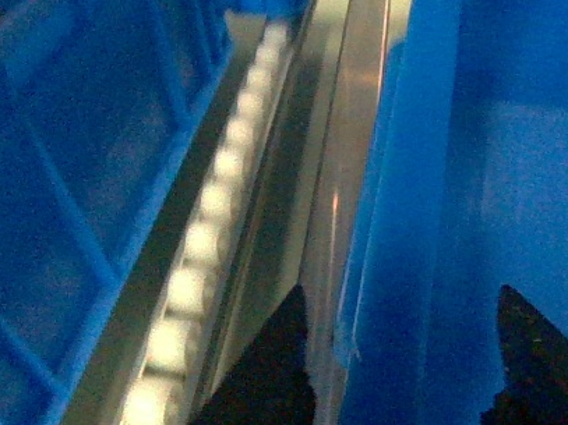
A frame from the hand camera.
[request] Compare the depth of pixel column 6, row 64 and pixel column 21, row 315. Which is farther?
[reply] pixel column 21, row 315
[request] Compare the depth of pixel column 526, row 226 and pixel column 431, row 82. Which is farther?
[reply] pixel column 526, row 226
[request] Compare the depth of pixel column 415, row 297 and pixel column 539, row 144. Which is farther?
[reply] pixel column 539, row 144
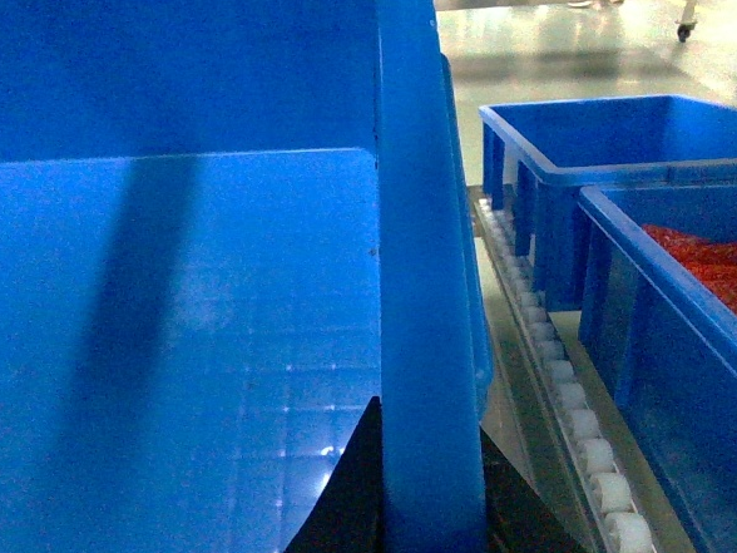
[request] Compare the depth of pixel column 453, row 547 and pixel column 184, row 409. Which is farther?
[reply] pixel column 184, row 409
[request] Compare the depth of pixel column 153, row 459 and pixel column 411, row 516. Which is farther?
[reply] pixel column 153, row 459
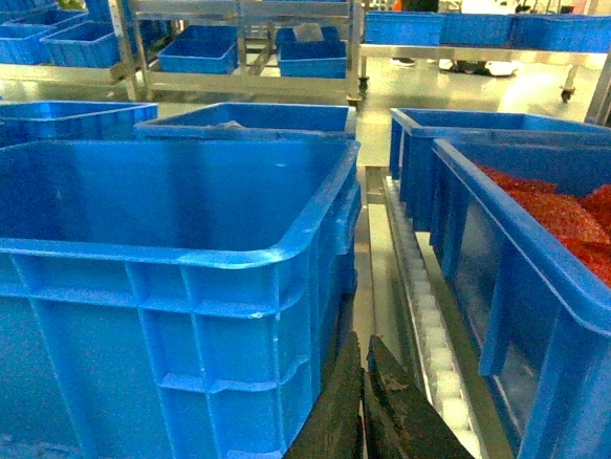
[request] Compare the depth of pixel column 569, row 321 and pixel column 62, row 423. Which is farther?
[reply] pixel column 62, row 423
